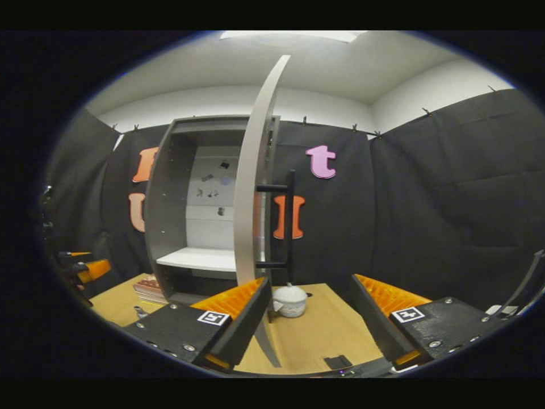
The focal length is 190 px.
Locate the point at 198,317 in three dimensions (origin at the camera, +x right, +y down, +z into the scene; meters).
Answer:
(-0.041, 0.063, 0.069)

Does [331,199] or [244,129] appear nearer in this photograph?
[244,129]

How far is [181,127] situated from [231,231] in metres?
0.558

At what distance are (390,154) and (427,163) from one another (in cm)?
32.9

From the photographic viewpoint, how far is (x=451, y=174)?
53.1 cm

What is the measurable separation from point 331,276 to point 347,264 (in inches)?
5.04

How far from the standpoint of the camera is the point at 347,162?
1089 millimetres

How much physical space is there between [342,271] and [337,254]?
0.129m

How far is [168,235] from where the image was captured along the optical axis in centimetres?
62.5

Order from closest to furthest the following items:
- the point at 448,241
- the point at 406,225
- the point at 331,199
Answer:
the point at 448,241 < the point at 406,225 < the point at 331,199

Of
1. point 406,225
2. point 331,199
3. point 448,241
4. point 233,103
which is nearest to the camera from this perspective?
point 448,241

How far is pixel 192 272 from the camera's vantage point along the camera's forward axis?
83.7 centimetres

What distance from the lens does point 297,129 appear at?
3.698 feet

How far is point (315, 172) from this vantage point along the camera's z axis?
3.513 ft

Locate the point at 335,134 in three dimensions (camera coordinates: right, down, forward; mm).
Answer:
(426, -570, 1131)

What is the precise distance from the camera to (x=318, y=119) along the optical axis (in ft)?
5.754

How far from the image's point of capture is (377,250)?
3.254 feet

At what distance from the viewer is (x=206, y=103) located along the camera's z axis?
1.541 meters

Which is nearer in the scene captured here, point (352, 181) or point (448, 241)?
point (448, 241)

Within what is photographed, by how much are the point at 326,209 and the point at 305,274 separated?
1.504 feet

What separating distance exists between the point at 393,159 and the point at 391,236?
57.0 cm

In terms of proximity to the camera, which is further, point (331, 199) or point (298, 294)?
point (331, 199)

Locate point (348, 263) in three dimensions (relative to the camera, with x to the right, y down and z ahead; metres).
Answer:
(0.459, 0.419, 0.984)
